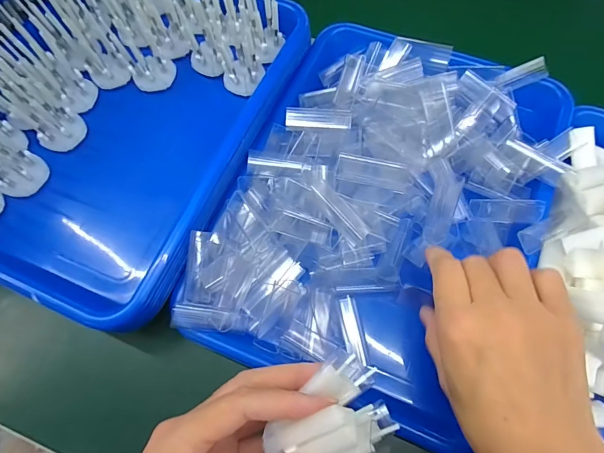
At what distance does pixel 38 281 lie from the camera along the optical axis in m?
0.31

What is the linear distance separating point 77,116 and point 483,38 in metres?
1.17

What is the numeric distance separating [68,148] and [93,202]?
0.164ft

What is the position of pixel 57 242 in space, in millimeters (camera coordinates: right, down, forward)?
(-202, 14, 331)

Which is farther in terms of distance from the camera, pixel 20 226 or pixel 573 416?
pixel 20 226

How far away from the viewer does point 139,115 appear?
373 mm

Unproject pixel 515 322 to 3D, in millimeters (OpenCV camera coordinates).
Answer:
(119, 53, 201)

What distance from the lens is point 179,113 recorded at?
1.237 ft

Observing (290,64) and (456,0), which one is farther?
(456,0)

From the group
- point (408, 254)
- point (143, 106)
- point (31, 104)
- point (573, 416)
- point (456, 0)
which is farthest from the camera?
point (456, 0)

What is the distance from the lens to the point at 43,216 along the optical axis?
0.34 m

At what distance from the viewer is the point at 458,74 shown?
0.33 m

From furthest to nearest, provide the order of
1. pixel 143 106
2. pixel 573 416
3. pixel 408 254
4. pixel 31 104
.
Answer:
pixel 143 106 → pixel 31 104 → pixel 408 254 → pixel 573 416

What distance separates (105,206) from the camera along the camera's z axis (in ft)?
1.17

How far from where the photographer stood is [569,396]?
0.19 metres

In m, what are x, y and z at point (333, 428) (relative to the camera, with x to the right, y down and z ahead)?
(0.016, 0.101, 0.186)

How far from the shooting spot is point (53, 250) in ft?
1.07

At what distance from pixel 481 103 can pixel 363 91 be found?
4.04 inches

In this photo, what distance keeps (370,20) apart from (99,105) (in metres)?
1.05

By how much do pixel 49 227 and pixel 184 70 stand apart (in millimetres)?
184

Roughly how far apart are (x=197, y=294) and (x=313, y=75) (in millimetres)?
236

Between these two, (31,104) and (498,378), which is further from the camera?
(31,104)

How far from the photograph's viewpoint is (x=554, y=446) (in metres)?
0.18
